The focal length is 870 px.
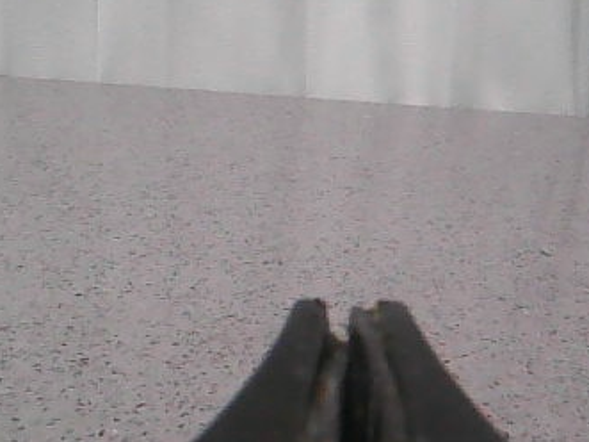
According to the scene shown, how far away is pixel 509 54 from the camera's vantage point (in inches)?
29.62

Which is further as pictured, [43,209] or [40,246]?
[43,209]

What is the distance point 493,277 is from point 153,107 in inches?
14.85

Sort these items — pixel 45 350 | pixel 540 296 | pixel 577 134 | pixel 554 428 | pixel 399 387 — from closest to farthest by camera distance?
1. pixel 399 387
2. pixel 554 428
3. pixel 45 350
4. pixel 540 296
5. pixel 577 134

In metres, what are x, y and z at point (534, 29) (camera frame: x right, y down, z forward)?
(0.210, -0.167, 0.743)

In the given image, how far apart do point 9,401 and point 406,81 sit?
530 mm

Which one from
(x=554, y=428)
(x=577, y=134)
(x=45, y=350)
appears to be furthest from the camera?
(x=577, y=134)

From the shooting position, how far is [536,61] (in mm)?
754

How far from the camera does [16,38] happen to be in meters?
0.776

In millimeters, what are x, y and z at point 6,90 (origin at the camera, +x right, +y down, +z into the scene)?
(-239, -110, 746)

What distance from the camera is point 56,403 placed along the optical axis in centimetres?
31.2

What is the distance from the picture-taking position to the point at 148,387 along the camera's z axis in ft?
1.059

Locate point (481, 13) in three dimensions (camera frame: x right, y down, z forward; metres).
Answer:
(0.162, -0.180, 0.741)

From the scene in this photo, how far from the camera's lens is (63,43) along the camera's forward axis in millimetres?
775

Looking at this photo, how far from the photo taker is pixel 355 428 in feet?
0.343

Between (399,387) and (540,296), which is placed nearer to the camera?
(399,387)

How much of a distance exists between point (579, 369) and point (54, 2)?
1.902 ft

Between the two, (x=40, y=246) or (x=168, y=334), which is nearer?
(x=168, y=334)

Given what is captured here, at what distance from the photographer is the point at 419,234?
47.2 centimetres

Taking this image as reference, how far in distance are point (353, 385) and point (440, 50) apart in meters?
0.680

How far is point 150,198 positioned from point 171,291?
0.124m

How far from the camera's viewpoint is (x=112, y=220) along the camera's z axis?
0.476 metres

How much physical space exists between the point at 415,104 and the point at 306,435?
0.710 metres
